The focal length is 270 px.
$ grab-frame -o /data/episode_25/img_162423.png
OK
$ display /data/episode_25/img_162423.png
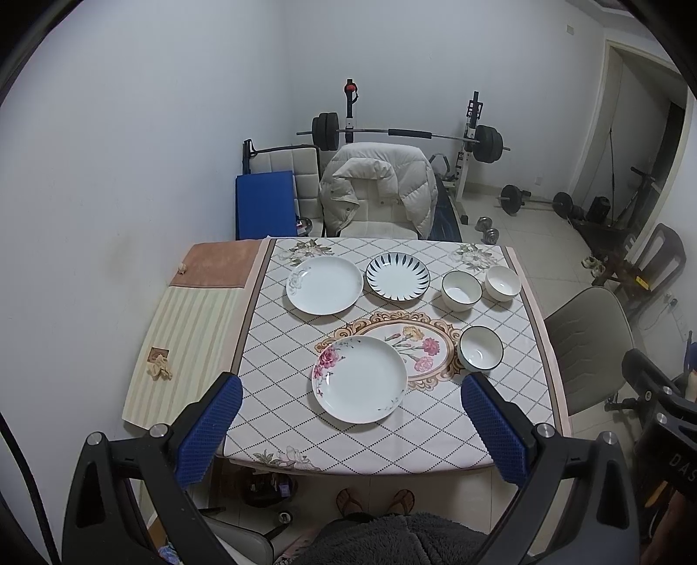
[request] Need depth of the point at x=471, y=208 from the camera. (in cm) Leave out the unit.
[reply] 210.3
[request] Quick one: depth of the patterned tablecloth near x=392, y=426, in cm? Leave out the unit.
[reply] 48.8
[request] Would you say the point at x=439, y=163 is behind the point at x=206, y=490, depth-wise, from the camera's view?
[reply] Yes.
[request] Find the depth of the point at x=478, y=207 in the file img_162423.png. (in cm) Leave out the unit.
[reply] 211.9
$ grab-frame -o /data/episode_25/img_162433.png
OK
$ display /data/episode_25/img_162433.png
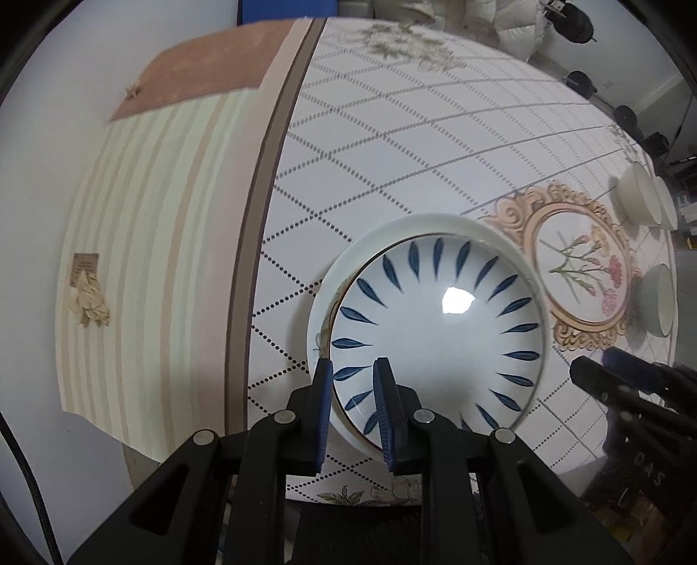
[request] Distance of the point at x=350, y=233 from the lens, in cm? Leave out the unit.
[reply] 22.5
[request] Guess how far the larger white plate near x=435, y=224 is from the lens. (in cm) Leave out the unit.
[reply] 18.9
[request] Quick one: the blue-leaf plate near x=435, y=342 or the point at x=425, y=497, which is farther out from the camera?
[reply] blue-leaf plate near x=435, y=342
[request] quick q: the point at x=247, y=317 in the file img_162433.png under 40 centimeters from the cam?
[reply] Yes.
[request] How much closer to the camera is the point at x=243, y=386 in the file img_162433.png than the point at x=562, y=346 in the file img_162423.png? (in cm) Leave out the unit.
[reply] 46.8
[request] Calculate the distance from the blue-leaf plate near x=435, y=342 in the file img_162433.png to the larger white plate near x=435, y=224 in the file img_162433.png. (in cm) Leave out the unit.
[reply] 9.2
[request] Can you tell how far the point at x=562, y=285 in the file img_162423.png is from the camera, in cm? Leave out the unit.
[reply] 155.7
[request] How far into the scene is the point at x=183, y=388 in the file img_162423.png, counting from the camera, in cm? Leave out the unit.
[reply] 53.4
